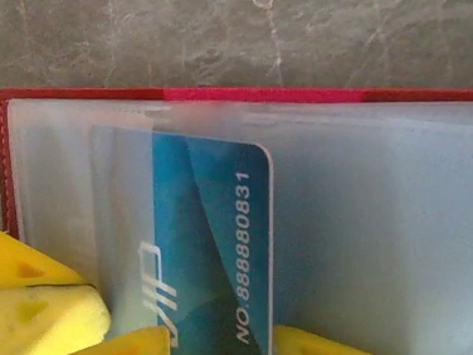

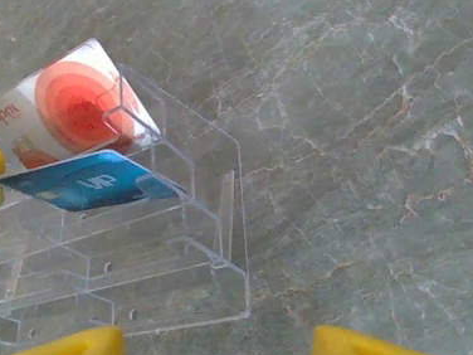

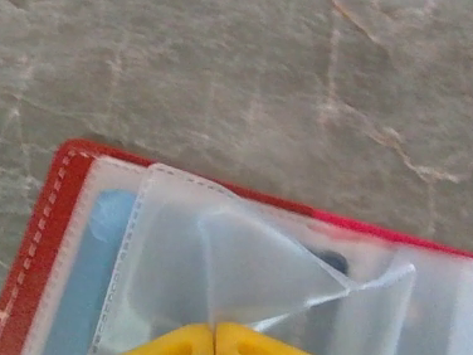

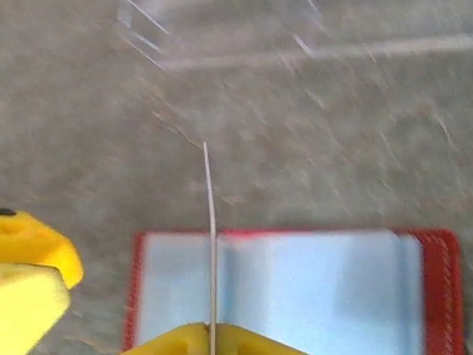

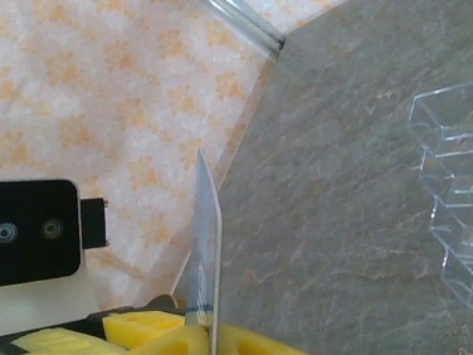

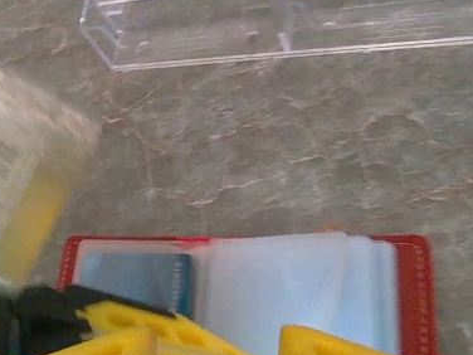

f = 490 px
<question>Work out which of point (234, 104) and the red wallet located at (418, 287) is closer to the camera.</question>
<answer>red wallet located at (418, 287)</answer>
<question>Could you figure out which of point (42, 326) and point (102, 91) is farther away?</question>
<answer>point (102, 91)</answer>
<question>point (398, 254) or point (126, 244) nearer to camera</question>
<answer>point (398, 254)</answer>
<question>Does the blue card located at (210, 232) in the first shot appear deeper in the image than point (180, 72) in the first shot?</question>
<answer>no</answer>
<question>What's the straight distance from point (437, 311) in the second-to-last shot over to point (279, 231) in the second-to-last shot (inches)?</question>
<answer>9.0</answer>
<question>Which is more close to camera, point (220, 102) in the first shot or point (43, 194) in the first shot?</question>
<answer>point (220, 102) in the first shot</answer>
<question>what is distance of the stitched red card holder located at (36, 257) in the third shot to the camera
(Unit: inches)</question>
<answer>4.3</answer>
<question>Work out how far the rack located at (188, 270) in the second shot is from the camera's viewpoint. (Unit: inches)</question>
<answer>11.3</answer>
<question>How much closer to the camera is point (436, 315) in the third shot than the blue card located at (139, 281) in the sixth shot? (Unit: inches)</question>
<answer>4.3</answer>
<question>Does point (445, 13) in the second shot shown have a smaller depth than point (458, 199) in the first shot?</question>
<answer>no</answer>
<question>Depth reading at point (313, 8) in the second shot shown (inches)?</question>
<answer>11.7</answer>
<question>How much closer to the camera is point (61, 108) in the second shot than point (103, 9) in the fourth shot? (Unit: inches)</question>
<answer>3.5</answer>
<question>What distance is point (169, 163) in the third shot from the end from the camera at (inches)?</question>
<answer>10.3</answer>
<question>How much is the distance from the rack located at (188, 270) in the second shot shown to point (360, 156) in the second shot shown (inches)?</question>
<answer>4.6</answer>
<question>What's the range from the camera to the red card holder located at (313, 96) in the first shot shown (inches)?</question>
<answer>3.4</answer>
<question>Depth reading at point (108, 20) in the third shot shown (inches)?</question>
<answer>4.6</answer>
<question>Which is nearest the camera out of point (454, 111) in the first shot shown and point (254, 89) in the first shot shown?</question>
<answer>point (454, 111) in the first shot shown</answer>
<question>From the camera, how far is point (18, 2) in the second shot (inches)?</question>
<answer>21.3</answer>
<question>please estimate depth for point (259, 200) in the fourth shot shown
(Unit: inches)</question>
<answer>8.8</answer>
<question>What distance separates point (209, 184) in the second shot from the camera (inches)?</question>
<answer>11.6</answer>
